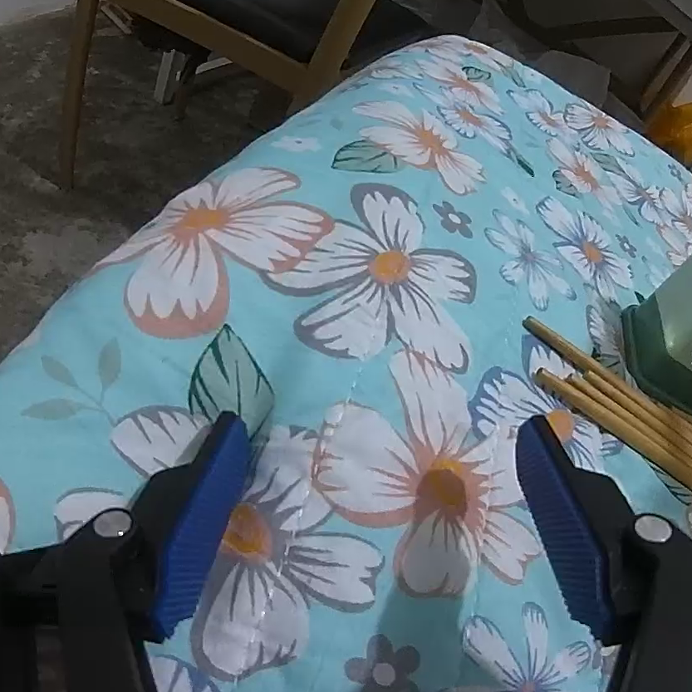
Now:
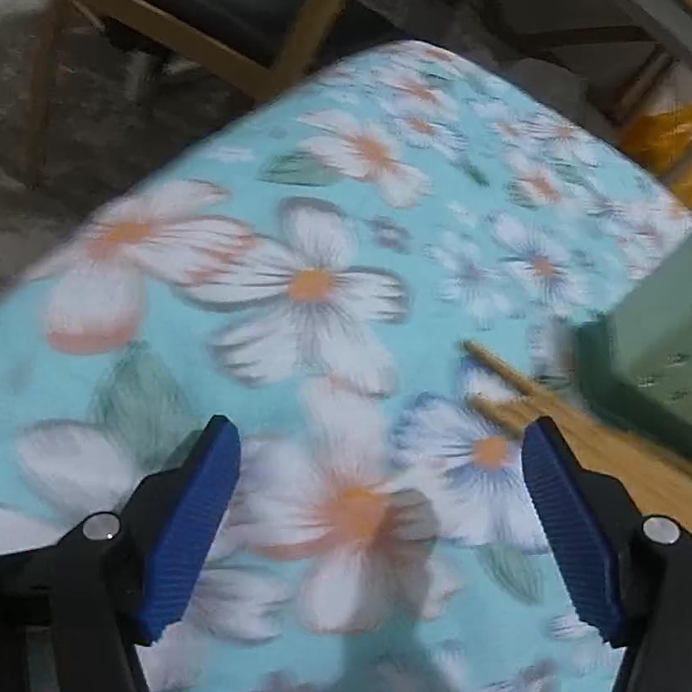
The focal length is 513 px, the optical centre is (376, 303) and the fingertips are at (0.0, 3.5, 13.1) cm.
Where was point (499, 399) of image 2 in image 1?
[559, 375]
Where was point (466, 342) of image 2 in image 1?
[528, 321]
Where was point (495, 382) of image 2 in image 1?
[554, 359]
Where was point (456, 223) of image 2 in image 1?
[510, 209]
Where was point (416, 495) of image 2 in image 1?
[496, 463]
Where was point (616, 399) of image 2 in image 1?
[663, 376]
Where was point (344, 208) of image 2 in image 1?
[410, 194]
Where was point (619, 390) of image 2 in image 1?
[666, 368]
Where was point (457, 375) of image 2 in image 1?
[522, 351]
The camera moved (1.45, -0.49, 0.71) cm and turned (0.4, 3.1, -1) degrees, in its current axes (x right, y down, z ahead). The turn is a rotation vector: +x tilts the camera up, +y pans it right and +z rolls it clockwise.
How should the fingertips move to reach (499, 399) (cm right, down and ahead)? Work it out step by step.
Same point in image 1: (559, 375)
Lens distortion: too large to triangulate
Depth ≈ 17.8 cm
Right of the camera ≈ 4.4 cm
Down from the camera ≈ 3.5 cm
From the fingertips = (right, down, depth) − fingertips = (4.4, 3.5, 17.8) − (0.0, 3.5, 13.1) = (4.4, 0.0, 4.7) cm
Is that point where the fingertips would close? no
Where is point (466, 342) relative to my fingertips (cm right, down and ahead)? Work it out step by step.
Same point in image 1: (528, 321)
Lens distortion: too large to triangulate
Depth ≈ 18.6 cm
Right of the camera = (x − centre x) × depth / focal length = (466 − 376) × 18.6 / 513 = 3.3 cm
Down from the camera = (y − centre y) × depth / focal length = (342 − 303) × 18.6 / 513 = 1.4 cm
From the fingertips = (right, down, depth) − fingertips = (3.3, 1.4, 18.6) − (0.0, 3.5, 13.1) = (3.3, -2.1, 5.5) cm
Is that point where the fingertips would close? no
